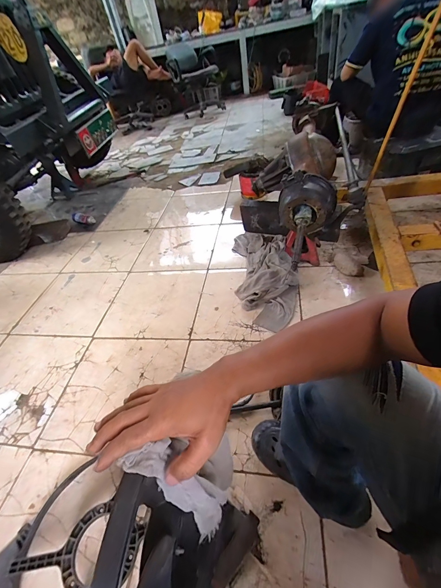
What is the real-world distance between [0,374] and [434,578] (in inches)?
49.80

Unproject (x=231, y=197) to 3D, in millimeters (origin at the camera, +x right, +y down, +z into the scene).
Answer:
(71, -625, 1811)

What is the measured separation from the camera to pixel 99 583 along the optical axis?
234 mm

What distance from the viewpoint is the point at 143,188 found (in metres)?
2.03

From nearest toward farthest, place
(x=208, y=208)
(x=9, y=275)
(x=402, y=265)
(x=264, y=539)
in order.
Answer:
1. (x=264, y=539)
2. (x=402, y=265)
3. (x=9, y=275)
4. (x=208, y=208)

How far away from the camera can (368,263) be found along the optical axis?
43.57 inches

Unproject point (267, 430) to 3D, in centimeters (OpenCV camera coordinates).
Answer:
(11.8, 34.4, 70.2)

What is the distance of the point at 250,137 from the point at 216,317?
6.620 ft

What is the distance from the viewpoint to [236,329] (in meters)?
1.03

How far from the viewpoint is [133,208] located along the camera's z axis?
1.84 m

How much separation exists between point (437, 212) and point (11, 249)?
6.563ft

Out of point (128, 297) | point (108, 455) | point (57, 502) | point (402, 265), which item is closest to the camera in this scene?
point (108, 455)

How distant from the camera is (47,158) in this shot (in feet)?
4.62

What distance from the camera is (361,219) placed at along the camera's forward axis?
4.195ft

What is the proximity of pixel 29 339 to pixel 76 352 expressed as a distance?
234 millimetres

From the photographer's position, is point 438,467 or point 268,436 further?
point 268,436

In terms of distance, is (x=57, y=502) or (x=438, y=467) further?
(x=57, y=502)

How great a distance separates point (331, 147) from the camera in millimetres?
1111

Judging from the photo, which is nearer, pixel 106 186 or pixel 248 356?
pixel 248 356

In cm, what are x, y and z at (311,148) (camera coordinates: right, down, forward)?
(35.6, -57.1, 109.4)

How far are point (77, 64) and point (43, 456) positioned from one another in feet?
5.85

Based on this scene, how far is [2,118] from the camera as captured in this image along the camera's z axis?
4.407 ft

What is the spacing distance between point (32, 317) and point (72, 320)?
0.19 m
